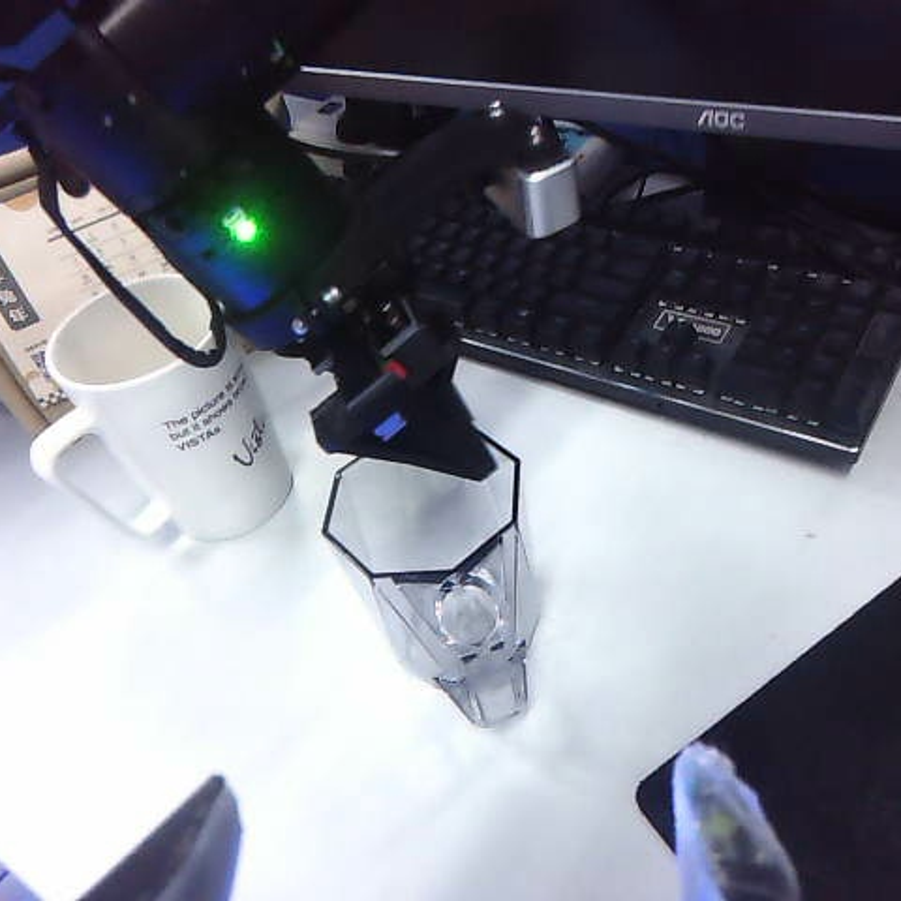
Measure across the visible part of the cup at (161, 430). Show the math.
Real size ≈ 12.7 cm
Endpoints: (65, 390), (290, 484)
Size in the image = √((290 − 65)² + (484 − 390)²) = 244 px
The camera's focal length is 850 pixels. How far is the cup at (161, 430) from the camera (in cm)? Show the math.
Depth = focal length × real size ÷ size in the image = 850 × 12.7 ÷ 244 = 44.2 cm
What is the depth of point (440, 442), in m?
0.323
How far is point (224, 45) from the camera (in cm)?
24.2
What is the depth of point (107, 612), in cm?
44.5
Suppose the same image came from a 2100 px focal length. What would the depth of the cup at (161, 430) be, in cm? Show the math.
Depth = focal length × real size ÷ size in the image = 2100 × 12.7 ÷ 244 = 109.3 cm
